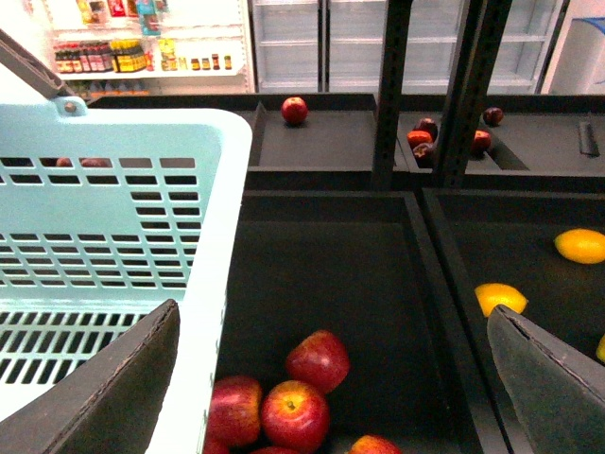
the lemon at [502, 297] distance to camera (cm):
59.5
real distance the point at [495, 141] to the point at [239, 177] (cm):
121.3
nearer to lens (the point at [152, 179] / the point at [173, 340]):
point at [173, 340]
